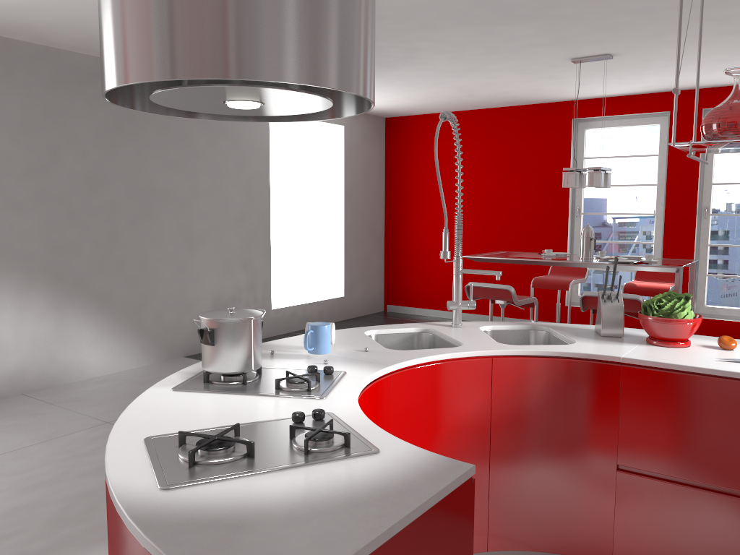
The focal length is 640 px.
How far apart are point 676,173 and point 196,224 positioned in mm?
4845

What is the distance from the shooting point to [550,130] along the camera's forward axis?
23.9 ft

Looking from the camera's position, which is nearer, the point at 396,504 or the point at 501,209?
the point at 396,504

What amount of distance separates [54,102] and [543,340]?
4092 mm

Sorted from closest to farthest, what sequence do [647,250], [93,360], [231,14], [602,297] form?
[231,14], [602,297], [93,360], [647,250]

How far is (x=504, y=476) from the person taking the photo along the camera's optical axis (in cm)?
243

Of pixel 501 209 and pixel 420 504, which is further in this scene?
pixel 501 209

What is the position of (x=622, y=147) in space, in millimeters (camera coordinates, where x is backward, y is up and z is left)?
(-6960, 1409, -2743)

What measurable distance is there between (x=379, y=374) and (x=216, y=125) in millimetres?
4733

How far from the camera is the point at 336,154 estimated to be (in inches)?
312

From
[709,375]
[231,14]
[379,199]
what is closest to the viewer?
[231,14]

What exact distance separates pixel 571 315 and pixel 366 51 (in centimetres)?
637

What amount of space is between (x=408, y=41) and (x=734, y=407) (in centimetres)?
344

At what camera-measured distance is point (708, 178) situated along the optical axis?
6498 mm

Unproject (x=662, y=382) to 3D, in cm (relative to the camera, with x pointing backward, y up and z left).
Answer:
(-220, -36, -101)

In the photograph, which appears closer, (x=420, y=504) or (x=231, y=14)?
(x=420, y=504)

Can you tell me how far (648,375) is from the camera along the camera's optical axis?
2228 millimetres

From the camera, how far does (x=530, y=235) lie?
7.52 m

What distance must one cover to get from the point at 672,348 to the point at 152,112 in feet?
6.52

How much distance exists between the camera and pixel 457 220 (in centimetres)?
278

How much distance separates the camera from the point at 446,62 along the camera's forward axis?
5.29 meters

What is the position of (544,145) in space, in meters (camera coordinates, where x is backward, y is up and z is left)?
(-7.33, 1.51, -2.00)

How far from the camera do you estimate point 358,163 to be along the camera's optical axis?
8.11 metres
